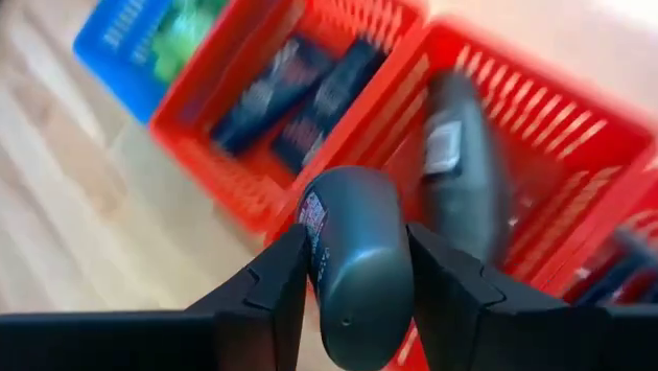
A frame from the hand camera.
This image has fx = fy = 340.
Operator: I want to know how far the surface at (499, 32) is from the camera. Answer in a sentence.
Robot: The distance from the camera to the surface at (499, 32) is 8.3 inches.
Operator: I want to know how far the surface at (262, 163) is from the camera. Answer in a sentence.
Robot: The distance from the camera to the surface at (262, 163) is 9.9 inches.
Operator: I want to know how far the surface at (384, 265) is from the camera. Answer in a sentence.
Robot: The distance from the camera to the surface at (384, 265) is 3.1 inches.
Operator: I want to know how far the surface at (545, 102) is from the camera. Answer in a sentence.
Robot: The distance from the camera to the surface at (545, 102) is 6.3 inches.
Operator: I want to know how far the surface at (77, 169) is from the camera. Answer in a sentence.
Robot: The distance from the camera to the surface at (77, 169) is 12.8 inches.
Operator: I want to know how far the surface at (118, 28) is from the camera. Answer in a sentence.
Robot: The distance from the camera to the surface at (118, 28) is 10.7 inches.
